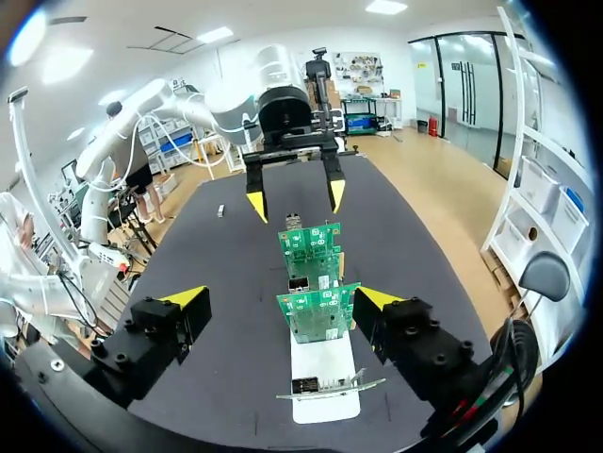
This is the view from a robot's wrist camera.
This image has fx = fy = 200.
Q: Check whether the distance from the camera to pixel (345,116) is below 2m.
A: no
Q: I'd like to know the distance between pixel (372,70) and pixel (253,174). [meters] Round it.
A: approximately 4.48m
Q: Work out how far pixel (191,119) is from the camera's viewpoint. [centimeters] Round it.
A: approximately 45cm
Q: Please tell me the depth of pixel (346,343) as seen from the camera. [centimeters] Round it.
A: approximately 21cm
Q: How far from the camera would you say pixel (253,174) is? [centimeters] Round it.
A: approximately 27cm
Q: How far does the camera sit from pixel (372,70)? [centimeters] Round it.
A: approximately 300cm
